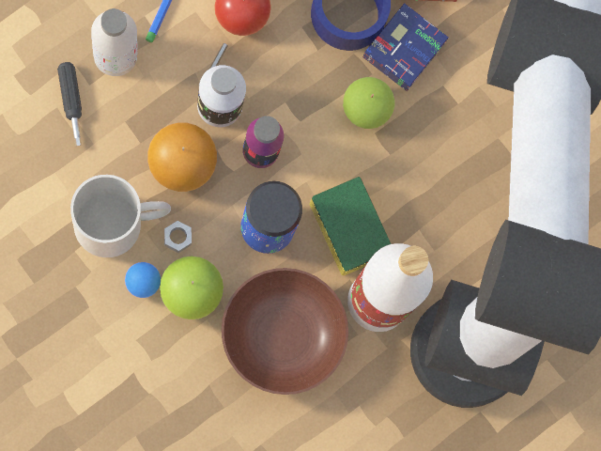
The Euclidean distance from the mug located at <110, 215> to the can located at <270, 217> measures 22 centimeters.
In this image, the depth of the can located at <270, 217> is roughly 211 centimeters.
Measured from the camera, the mug located at <110, 215> is 222 centimeters away.
In this image, the depth of the spot at <349, 223> is roughly 220 centimeters.
Seen from the camera, the bottle located at <390, 287> lies at a depth of 201 centimeters.
Going straight from the spot at <158, 134> to the bottle located at <390, 287> covers 37 centimeters.
